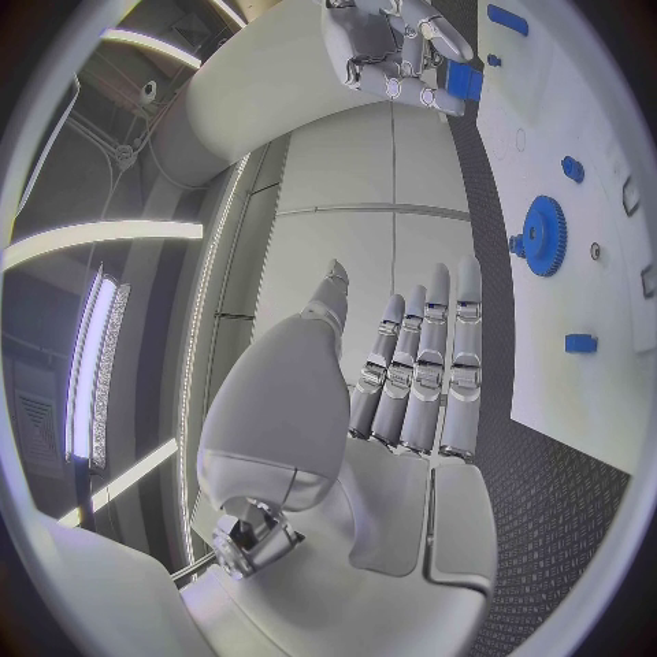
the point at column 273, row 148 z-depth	61.1 inches
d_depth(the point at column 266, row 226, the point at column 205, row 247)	8.4 inches
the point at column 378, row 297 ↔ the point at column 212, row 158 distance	61.4 inches
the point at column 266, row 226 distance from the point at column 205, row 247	20.7 inches
